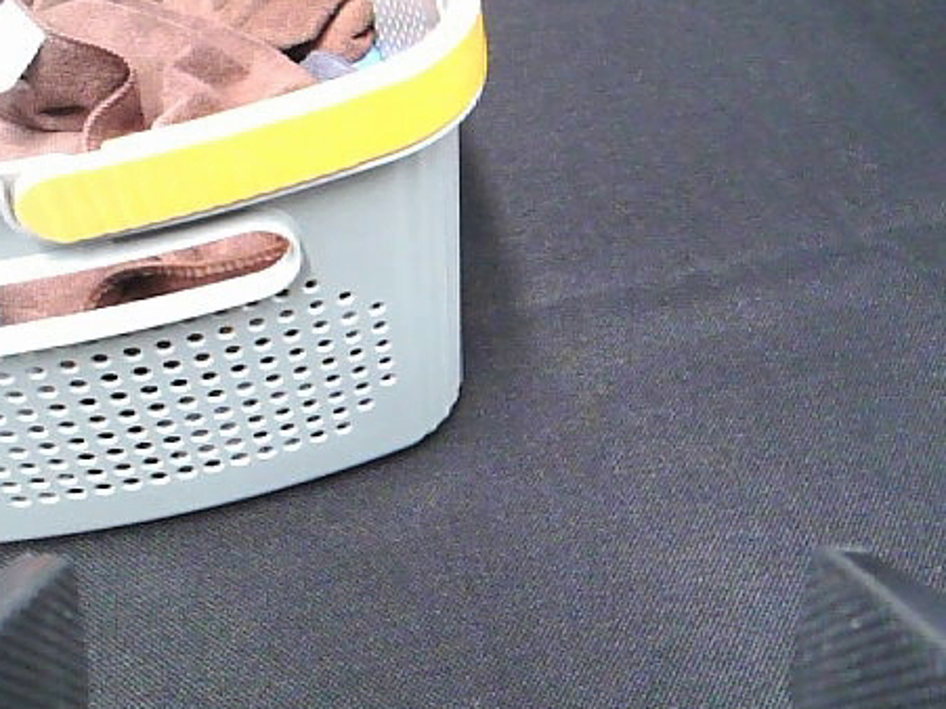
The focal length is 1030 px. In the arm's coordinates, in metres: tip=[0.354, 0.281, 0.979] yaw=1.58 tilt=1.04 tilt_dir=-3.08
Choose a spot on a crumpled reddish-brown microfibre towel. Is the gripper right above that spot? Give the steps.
Crumpled reddish-brown microfibre towel: pixel (129, 22)
Going straight down, the gripper lands: below the image
Gap right in the image ≈ -0.157 m
Gap up in the image ≈ 0.384 m
Image right, in the arm's axes = (cos(yaw), sin(yaw)) = (cos(1.58), sin(1.58)) = (-0.009, 1.000)
Image up, in the arm's axes = (-sin(yaw), cos(yaw)) = (-1.000, -0.009)
Move = gap right × image right + gap up × image up = -0.157 × (-0.009, 1.000) + 0.384 × (-1.000, -0.009) = (-0.383, -0.160) m
Goal = tip + move = (0.354, 0.281) + (-0.383, -0.160) = (-0.029, 0.121) m
Distance to move = √((-0.383)² + (-0.160)²) = 0.415 m
Lined up (within 0.02 m)? 0.415 ≥ 0.02, so no
